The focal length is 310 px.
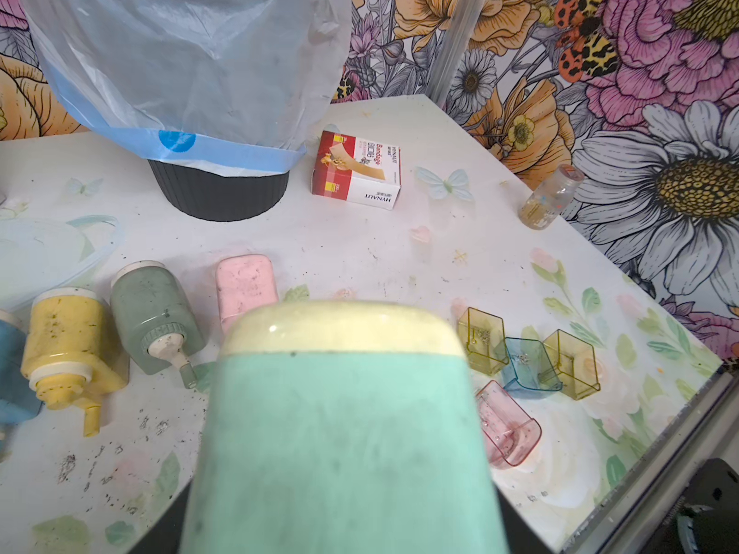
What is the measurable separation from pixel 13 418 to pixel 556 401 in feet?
1.71

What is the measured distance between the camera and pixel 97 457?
0.24 metres

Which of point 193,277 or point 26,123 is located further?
point 26,123

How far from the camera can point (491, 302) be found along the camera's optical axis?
441 millimetres

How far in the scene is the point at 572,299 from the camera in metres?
0.48

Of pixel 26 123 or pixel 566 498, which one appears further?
pixel 26 123

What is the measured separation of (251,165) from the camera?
343mm

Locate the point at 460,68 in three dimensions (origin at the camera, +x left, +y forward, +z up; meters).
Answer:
(-0.210, 0.737, 0.459)

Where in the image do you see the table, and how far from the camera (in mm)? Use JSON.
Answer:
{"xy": [366, 240], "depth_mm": 453}

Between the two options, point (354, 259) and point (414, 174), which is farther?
point (414, 174)

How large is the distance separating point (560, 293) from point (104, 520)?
566mm

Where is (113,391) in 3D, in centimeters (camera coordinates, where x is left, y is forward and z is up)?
(23.8, 27.2, -9.9)

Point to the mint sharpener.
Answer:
[342, 432]

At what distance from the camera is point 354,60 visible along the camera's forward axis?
62.2 centimetres

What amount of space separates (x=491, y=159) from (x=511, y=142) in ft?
0.26

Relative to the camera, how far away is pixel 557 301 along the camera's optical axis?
0.47m

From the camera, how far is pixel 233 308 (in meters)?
0.26

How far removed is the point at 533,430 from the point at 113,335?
0.42 metres

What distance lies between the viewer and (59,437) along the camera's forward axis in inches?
9.63
